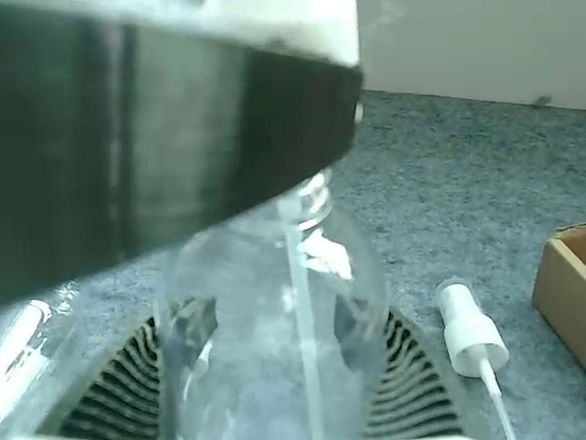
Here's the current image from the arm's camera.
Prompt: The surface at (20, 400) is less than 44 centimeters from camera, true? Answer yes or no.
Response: Yes

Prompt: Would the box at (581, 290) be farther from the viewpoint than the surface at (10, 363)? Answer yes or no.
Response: No

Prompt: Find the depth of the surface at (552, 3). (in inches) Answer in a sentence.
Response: The distance from the camera to the surface at (552, 3) is 14.0 inches.

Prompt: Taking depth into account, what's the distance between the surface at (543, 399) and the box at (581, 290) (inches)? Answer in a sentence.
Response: The vector from the surface at (543, 399) to the box at (581, 290) has a length of 1.8 inches.

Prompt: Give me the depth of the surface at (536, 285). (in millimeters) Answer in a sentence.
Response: The surface at (536, 285) lies at roughly 233 millimeters from the camera.

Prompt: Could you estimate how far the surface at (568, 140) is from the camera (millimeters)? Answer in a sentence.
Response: The surface at (568, 140) sits 353 millimeters from the camera.

